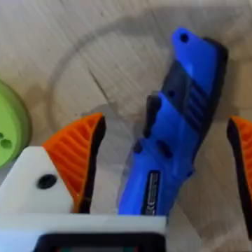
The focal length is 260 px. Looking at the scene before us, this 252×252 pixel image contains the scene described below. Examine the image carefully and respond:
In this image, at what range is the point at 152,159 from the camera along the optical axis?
20.2 cm

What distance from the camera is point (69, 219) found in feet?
0.407

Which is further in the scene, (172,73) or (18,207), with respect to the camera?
(172,73)

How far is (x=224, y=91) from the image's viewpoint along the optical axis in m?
0.213

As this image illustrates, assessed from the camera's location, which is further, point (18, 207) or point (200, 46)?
point (200, 46)

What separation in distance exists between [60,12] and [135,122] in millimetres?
108

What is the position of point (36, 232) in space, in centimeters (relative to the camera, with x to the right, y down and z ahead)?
(-4.0, 4.9, 12.4)

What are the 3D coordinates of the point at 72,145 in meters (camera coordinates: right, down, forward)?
(-0.036, 0.013, 0.182)

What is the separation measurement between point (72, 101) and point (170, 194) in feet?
0.384

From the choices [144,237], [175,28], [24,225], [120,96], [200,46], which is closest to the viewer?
[144,237]

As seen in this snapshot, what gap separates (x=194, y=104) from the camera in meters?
0.183

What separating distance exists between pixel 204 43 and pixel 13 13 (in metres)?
0.151

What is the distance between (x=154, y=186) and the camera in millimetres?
206

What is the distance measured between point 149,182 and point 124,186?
2.30 inches

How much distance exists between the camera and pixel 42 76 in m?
0.229

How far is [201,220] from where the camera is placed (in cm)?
26.3

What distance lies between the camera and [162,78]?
0.216m

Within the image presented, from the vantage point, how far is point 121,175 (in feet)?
0.837

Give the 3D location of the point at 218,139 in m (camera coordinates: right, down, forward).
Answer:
(0.085, 0.013, 0.229)

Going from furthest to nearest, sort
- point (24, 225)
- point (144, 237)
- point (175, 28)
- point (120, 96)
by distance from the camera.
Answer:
point (120, 96) > point (175, 28) > point (24, 225) > point (144, 237)

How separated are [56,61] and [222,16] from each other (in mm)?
140

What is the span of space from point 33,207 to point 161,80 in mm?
135

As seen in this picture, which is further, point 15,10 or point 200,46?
point 15,10
